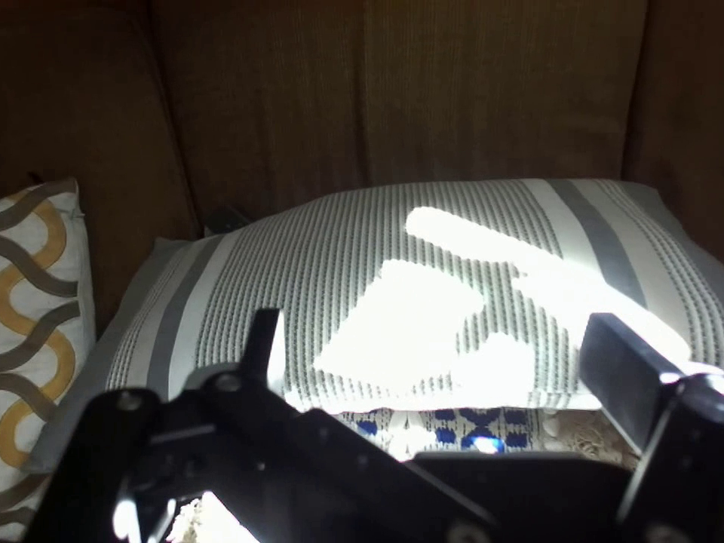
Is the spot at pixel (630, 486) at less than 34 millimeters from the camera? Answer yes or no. No.
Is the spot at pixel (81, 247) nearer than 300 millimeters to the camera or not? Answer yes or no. No.
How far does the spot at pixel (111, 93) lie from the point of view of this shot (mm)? 652 millimeters.
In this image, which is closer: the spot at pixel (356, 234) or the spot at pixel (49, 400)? The spot at pixel (356, 234).
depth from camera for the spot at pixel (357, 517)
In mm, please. 77 millimeters.
